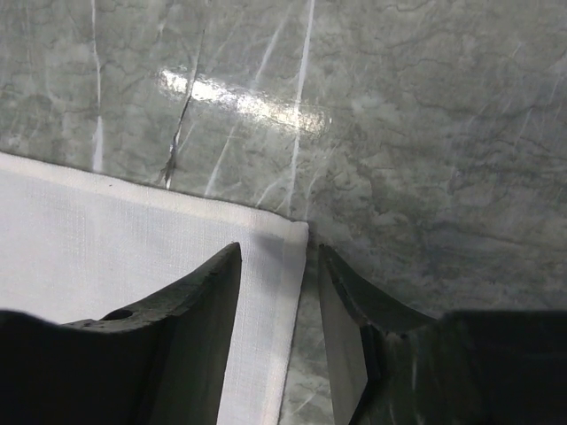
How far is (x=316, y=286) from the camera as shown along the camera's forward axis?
0.162 metres

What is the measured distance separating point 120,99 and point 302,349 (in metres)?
0.148

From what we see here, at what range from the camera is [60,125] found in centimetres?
17.3

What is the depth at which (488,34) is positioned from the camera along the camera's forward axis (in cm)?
12.5

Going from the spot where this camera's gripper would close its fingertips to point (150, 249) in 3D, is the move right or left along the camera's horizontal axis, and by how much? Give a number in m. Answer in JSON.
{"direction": "left", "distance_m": 0.066}

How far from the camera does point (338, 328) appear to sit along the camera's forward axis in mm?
86

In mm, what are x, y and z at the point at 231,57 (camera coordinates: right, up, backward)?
(-25, 65, -147)

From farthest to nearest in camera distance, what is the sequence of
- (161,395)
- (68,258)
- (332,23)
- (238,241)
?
(68,258) > (238,241) > (332,23) > (161,395)

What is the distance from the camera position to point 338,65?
138mm

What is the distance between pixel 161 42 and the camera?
15.2cm

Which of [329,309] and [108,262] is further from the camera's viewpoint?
[108,262]

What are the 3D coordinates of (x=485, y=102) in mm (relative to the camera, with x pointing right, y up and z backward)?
(74, 41, -130)

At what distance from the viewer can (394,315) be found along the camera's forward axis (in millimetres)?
75

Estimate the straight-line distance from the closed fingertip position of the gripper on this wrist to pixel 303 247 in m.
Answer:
0.015

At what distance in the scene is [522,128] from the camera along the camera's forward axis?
0.130 m

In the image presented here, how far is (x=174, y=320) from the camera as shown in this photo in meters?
0.071

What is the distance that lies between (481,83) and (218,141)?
0.357 feet

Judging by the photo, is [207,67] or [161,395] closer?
[161,395]

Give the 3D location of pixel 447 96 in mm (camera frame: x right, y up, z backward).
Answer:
(60, 44, -132)

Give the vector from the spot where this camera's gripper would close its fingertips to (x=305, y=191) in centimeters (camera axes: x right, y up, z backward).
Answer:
(1.2, 2.7, -0.4)

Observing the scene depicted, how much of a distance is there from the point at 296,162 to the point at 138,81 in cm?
8.2

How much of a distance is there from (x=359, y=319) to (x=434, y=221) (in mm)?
87

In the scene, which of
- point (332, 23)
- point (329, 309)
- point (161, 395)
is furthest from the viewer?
point (332, 23)

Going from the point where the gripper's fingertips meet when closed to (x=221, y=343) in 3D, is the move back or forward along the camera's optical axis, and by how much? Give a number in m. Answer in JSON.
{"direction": "back", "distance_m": 0.038}

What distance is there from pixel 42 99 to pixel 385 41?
0.542 feet

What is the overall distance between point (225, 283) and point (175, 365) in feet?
0.156
